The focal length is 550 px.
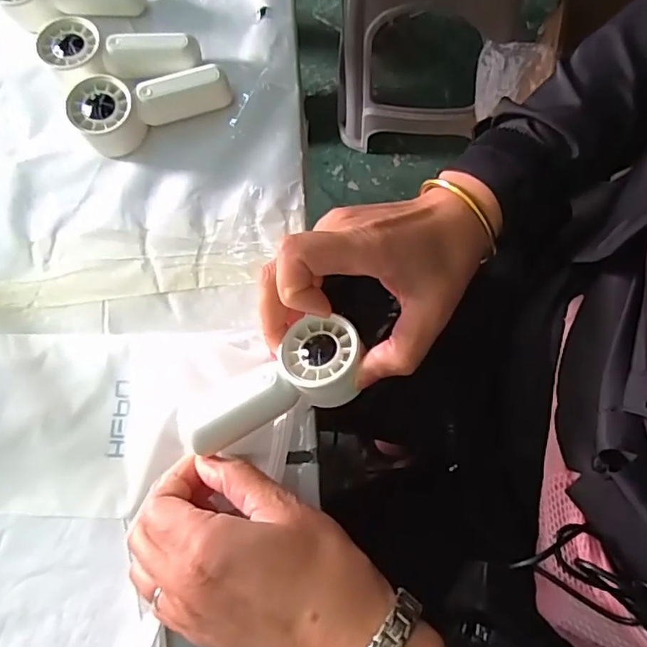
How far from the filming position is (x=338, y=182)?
1177 millimetres

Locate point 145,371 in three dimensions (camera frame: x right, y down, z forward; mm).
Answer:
(-113, 30, 365)

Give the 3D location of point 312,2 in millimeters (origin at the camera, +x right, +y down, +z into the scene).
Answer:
(-29, -800, 1323)

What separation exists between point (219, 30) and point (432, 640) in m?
0.426

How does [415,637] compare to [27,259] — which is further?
[27,259]

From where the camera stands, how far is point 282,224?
0.383 m

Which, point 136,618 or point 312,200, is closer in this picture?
point 136,618

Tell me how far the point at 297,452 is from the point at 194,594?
0.103 m

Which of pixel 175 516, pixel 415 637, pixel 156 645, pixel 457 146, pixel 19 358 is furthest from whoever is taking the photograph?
pixel 457 146

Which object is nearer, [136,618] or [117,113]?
[136,618]

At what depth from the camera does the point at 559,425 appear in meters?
0.340

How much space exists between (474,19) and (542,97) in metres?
0.602

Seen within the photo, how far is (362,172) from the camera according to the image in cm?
117.3

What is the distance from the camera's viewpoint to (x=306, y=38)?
1250mm

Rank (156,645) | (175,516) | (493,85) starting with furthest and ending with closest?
(493,85) > (156,645) > (175,516)

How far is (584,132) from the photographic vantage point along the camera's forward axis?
31.6 cm

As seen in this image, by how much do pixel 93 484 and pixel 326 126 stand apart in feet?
3.348

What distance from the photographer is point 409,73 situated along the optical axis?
122.3 centimetres

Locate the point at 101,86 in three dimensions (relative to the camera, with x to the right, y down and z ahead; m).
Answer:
(-0.153, -0.165, 0.380)

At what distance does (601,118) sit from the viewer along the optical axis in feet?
1.032

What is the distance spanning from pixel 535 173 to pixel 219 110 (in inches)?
9.03

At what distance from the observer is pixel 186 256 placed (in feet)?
1.250

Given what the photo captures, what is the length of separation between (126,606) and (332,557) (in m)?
0.143
